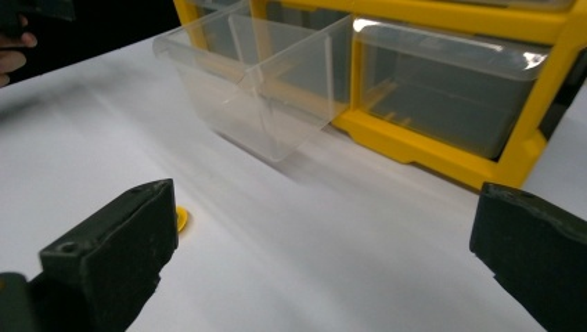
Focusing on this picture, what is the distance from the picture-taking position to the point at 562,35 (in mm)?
139

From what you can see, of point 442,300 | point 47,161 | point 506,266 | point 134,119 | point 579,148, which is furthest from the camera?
point 134,119

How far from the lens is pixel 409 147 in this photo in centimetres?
23.2

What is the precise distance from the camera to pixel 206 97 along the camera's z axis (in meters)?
0.24

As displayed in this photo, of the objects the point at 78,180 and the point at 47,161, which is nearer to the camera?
the point at 78,180

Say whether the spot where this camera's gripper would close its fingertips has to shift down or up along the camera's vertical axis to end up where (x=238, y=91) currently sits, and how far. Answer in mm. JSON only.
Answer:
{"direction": "up", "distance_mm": 56}

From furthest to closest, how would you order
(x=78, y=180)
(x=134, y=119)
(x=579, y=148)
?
(x=134, y=119) → (x=78, y=180) → (x=579, y=148)

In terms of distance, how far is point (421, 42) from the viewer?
187 millimetres

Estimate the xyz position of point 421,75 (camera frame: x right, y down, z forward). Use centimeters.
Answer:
(8.9, -6.3, 20.7)

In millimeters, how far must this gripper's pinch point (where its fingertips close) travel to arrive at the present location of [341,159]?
149

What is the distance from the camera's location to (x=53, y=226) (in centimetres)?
24.2

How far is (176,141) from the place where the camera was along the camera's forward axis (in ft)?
1.00

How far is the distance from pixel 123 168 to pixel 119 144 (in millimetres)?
45

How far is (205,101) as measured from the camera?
0.832 feet

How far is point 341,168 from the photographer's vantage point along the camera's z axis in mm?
250

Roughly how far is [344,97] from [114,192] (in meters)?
0.22

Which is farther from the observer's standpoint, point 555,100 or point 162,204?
point 555,100

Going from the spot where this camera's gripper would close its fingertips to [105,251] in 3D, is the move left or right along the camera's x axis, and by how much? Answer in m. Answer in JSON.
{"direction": "left", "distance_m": 0.046}

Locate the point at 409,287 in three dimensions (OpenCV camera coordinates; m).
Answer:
(0.067, 0.070, 0.172)

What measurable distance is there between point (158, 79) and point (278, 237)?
0.33m

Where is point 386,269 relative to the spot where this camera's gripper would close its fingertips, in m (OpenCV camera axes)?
(0.048, 0.056, 0.069)

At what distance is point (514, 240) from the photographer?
0.07 meters

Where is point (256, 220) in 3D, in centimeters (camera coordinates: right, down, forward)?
(-2.7, 4.0, 22.1)

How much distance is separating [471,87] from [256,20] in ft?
0.56

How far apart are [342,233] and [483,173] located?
10.2 centimetres

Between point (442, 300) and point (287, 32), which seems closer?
point (442, 300)

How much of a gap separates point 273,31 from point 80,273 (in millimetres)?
230
